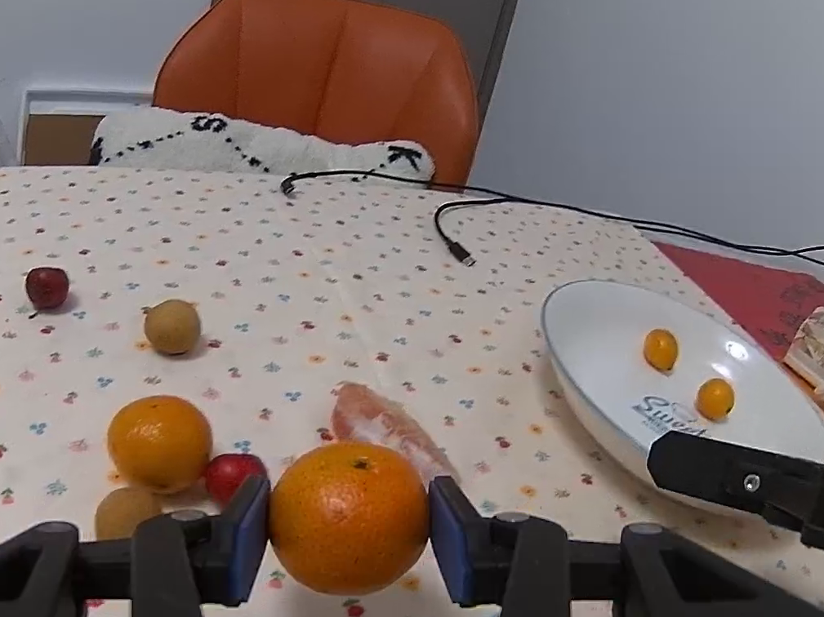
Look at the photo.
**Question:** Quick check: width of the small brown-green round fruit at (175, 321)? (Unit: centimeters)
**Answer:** 2.6 cm

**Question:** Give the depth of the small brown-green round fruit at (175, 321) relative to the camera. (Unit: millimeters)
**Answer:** 277 mm

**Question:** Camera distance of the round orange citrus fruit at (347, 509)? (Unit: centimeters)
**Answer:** 13.4 cm

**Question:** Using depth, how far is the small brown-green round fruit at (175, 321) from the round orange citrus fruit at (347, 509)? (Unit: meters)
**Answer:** 0.172 m

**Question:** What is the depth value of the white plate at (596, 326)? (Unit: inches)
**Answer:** 14.3 in

